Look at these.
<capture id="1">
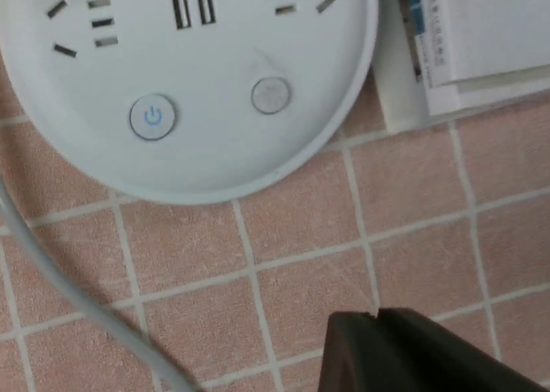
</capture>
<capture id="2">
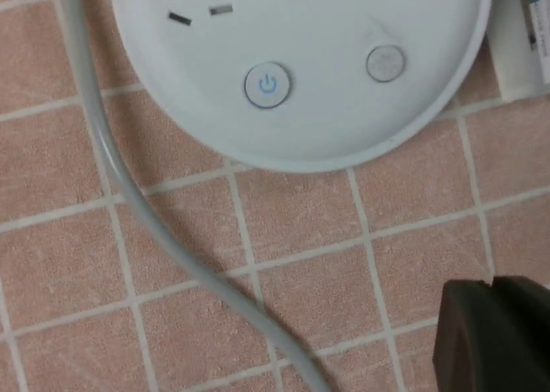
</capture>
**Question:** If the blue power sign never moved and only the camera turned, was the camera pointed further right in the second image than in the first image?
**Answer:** no

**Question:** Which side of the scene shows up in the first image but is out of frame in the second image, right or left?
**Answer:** right

